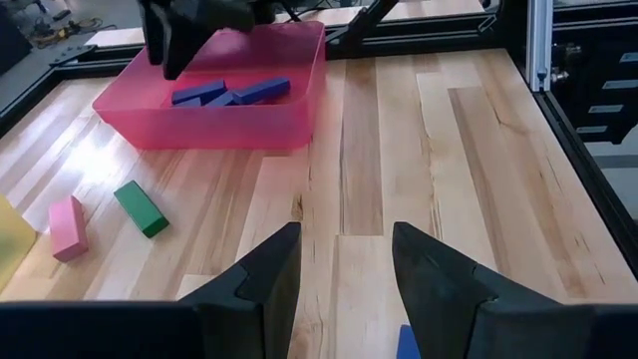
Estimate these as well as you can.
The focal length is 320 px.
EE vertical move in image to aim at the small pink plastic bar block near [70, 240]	Down.
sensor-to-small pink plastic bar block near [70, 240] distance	31.1 cm.
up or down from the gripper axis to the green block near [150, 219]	Down.
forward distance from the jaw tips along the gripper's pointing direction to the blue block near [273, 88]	36.5 cm.
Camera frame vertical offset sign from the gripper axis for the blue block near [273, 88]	Up.
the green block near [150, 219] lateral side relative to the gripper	Left.
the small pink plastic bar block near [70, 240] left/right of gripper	Left.
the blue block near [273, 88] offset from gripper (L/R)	Left: 7.7 cm.
